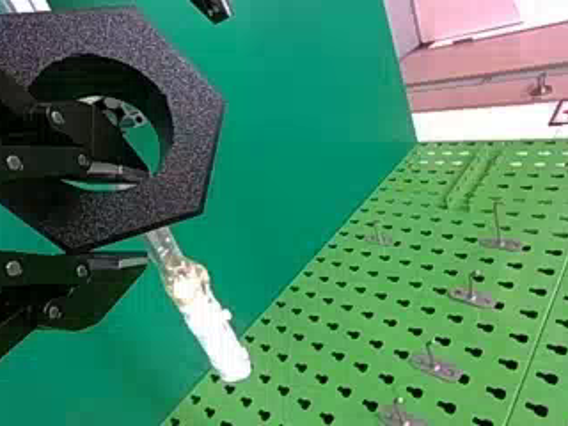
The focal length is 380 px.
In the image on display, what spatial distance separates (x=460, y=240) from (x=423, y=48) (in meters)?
2.12

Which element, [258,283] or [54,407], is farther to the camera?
[258,283]

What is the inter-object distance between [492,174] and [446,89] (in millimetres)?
1038

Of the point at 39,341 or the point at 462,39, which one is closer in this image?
the point at 39,341

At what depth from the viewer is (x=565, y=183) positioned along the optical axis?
79.1 centimetres

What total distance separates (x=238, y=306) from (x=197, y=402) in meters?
0.19

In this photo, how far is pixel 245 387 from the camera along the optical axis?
69.4 centimetres

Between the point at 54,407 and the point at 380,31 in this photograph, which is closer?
the point at 54,407

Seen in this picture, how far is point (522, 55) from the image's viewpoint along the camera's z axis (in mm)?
1723

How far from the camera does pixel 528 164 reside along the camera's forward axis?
89.6cm

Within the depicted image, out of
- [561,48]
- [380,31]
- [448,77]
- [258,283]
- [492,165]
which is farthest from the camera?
[448,77]

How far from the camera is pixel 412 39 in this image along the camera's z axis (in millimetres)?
2767

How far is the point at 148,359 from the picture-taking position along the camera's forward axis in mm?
690

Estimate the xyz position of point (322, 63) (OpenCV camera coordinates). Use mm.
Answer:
(89, -349, 889)

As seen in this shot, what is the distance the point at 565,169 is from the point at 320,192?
21.87 inches

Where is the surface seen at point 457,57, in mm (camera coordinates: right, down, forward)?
(949, -852, 2053)

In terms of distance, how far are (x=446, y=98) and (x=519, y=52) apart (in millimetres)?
420

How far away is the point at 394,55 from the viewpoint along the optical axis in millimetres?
1081

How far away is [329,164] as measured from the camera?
94.1cm

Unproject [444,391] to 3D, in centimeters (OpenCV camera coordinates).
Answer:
(23.5, 26.1, 54.3)

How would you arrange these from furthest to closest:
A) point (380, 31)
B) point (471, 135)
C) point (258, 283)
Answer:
1. point (471, 135)
2. point (380, 31)
3. point (258, 283)

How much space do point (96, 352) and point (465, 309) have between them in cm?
62.1

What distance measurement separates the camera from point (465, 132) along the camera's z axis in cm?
143.5
